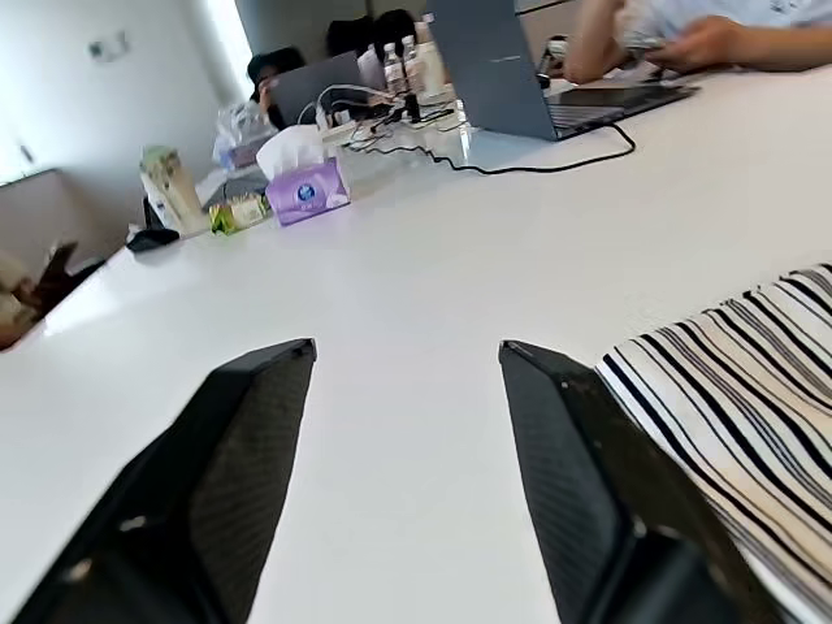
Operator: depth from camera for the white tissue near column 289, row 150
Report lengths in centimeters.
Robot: About 60.9 centimeters.
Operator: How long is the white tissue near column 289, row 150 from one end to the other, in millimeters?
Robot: About 106 millimeters.
